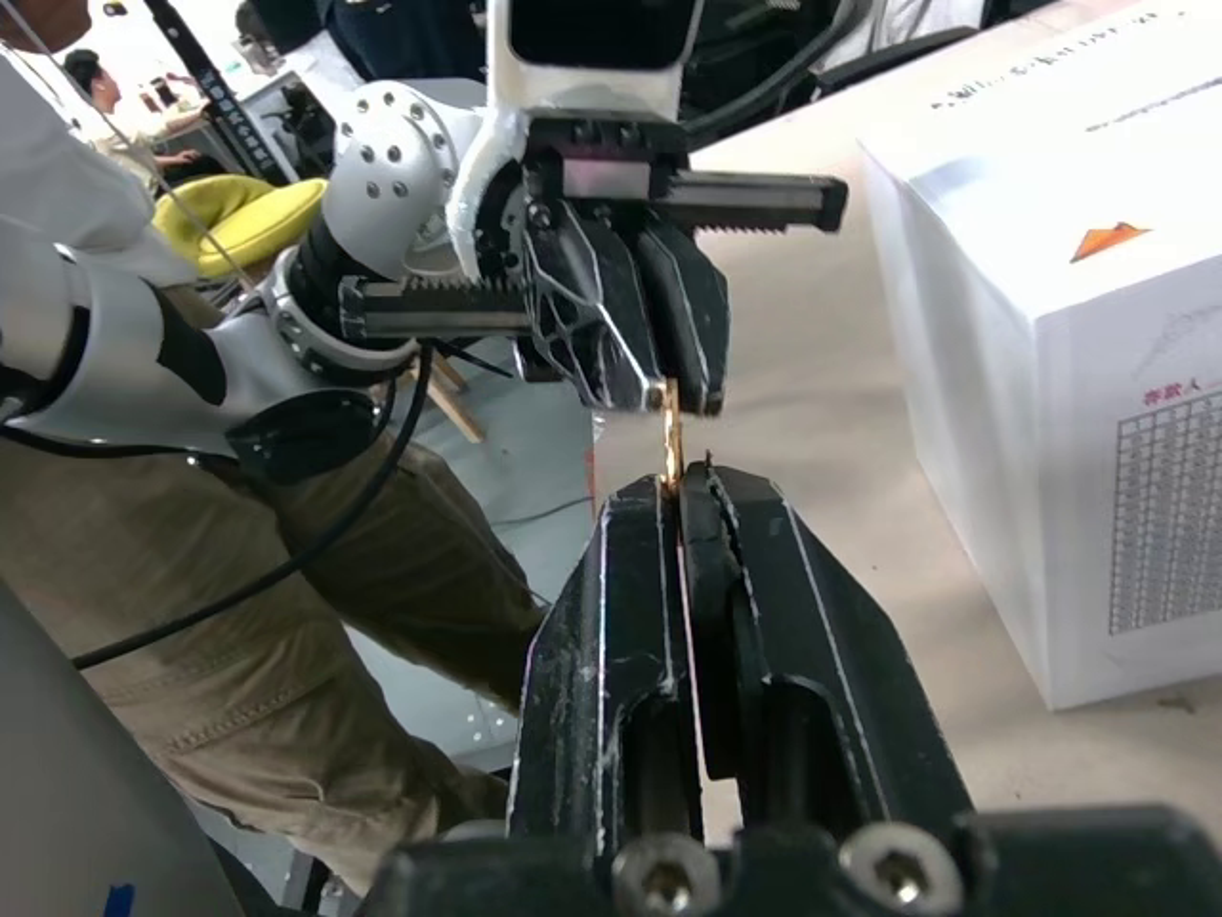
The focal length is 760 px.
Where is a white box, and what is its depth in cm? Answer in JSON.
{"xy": [1045, 201], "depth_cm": 16.5}
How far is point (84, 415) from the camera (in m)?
0.27
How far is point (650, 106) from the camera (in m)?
0.18
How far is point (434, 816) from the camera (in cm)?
70.7
